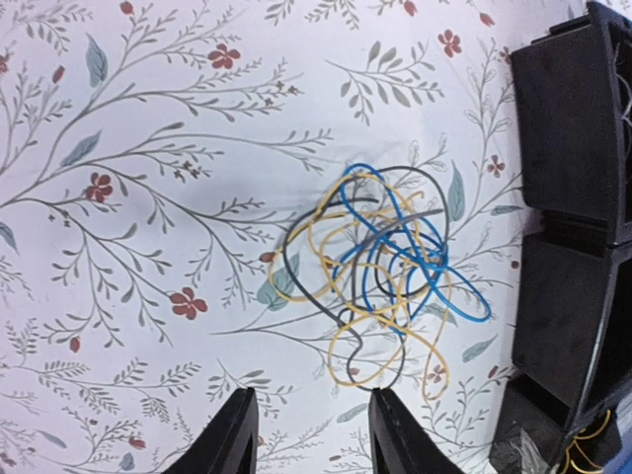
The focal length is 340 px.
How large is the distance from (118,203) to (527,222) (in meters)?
0.25

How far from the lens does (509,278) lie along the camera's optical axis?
201 millimetres

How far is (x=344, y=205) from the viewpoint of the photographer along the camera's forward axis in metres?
0.17

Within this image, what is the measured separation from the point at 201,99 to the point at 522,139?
190mm

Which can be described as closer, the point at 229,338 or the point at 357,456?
the point at 229,338

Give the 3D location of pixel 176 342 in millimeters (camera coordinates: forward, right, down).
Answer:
(167, -75, 60)

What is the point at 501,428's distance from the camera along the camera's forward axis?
22.2 cm

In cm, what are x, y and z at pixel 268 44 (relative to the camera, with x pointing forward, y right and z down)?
(14.9, -2.2, -9.3)

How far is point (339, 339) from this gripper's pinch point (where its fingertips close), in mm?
92

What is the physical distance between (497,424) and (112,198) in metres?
0.33

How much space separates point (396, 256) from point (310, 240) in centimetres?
4.9

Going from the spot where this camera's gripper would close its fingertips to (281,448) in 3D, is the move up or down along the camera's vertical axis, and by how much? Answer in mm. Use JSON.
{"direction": "down", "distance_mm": 92}

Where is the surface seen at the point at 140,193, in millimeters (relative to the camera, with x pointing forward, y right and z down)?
(151, -85, -19)

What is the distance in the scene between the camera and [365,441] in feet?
0.67

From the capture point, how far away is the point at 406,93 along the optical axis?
166 mm

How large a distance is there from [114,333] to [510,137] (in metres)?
0.26

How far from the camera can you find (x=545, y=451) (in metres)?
0.16

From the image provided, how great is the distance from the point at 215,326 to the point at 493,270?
0.566 feet

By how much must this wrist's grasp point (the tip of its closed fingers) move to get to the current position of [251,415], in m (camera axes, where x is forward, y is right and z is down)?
(-0.003, -0.019, 0.003)

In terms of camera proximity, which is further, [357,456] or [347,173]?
[357,456]

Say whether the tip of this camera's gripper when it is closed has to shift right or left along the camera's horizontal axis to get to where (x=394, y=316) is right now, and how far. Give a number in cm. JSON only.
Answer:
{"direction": "right", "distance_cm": 4.7}

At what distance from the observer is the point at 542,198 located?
171 mm

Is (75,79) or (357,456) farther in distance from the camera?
(357,456)

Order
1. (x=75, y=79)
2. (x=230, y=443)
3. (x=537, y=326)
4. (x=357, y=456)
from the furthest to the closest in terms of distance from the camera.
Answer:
(x=357, y=456) → (x=537, y=326) → (x=75, y=79) → (x=230, y=443)

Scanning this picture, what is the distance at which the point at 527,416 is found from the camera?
0.19 m

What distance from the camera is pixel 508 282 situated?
7.91 inches

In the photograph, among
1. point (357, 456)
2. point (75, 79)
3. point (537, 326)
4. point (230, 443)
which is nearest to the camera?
point (230, 443)
